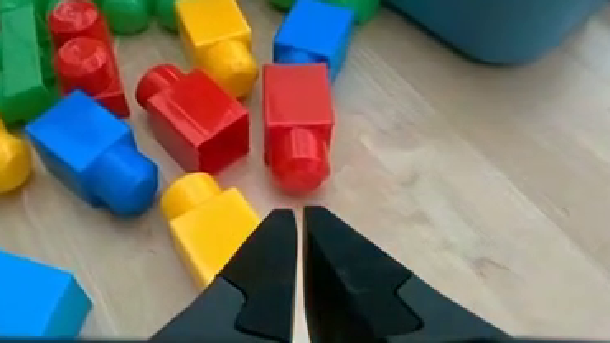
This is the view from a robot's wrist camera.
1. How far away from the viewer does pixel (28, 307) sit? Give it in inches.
7.2 inches.
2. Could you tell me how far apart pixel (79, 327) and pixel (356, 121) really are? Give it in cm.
16.3 centimeters.
